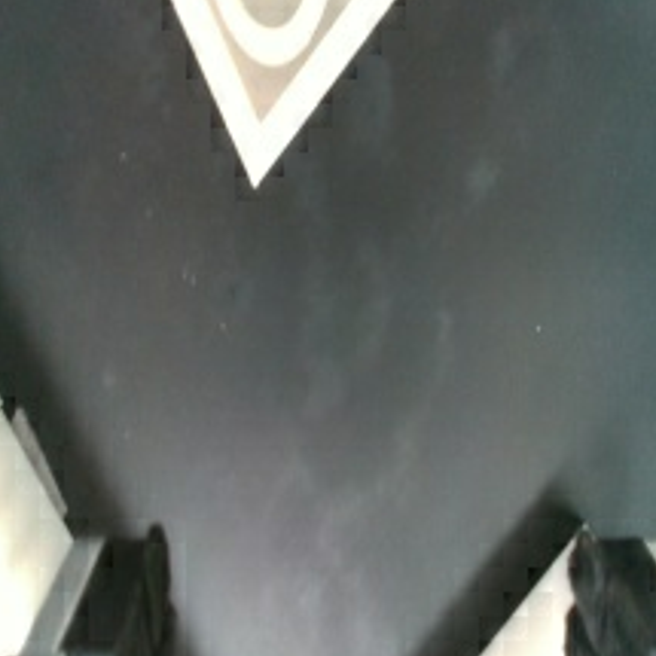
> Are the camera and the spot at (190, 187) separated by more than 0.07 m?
yes
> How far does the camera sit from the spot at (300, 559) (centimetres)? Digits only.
18
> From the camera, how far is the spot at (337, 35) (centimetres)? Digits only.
12
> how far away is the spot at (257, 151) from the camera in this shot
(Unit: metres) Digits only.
0.13
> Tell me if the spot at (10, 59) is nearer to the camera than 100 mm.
no
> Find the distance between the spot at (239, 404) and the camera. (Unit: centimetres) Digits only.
17
